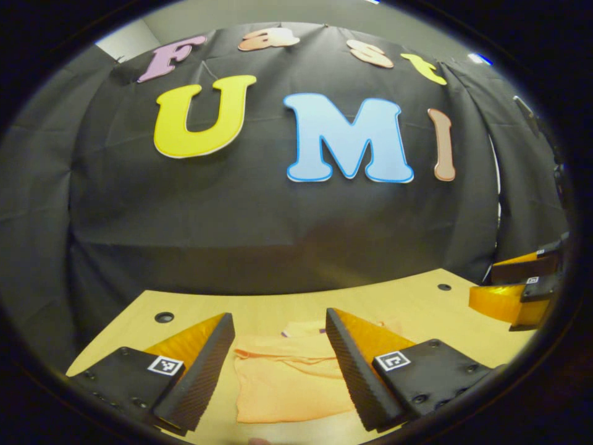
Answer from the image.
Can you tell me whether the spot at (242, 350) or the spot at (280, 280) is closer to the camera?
spot at (242, 350)
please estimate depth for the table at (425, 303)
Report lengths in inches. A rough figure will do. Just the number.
17
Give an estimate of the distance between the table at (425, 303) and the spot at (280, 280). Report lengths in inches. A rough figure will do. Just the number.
18
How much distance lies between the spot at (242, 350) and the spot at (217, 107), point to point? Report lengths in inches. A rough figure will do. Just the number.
29
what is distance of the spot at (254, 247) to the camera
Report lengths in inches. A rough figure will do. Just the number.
21
